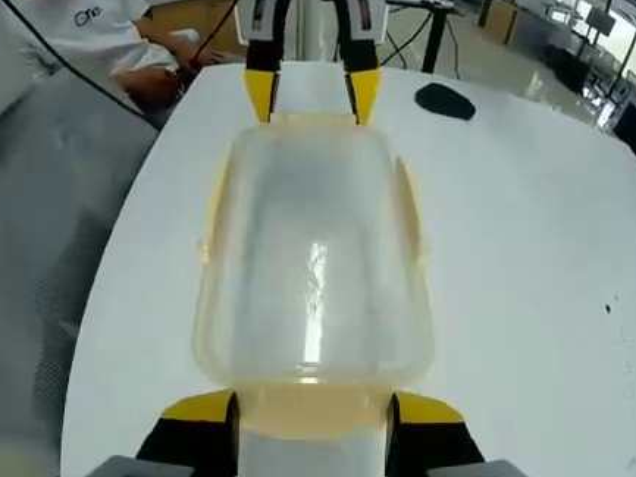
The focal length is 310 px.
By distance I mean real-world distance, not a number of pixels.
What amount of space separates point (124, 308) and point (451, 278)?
12.11 inches

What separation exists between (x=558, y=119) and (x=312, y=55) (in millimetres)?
1690

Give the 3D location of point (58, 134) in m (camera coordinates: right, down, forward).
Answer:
(-0.290, -0.119, 0.240)

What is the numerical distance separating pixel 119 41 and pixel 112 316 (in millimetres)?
836

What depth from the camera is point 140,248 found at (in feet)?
0.900

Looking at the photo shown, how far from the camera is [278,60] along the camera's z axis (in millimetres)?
187

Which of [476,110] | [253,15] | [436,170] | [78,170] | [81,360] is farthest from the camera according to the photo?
[476,110]

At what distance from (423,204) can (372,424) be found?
0.860 ft

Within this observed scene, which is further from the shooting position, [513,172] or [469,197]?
[513,172]

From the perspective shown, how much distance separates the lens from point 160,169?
339 mm

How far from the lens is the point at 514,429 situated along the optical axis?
0.623 ft

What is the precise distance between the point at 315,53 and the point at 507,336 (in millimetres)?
2048

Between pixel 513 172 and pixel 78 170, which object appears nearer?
pixel 78 170

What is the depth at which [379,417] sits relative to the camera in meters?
0.106

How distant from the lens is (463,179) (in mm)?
353

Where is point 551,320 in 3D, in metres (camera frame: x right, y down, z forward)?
(0.246, 0.085, 0.248)

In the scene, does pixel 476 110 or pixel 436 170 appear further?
pixel 476 110

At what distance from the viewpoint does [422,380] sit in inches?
8.63

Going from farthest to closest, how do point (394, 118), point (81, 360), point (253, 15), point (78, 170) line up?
point (394, 118) → point (78, 170) → point (81, 360) → point (253, 15)

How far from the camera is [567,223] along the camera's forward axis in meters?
0.327

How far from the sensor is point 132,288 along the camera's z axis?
0.820ft

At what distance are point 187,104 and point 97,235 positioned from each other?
0.834 feet

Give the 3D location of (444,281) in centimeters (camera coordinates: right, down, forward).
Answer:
(11.9, 4.0, 27.2)
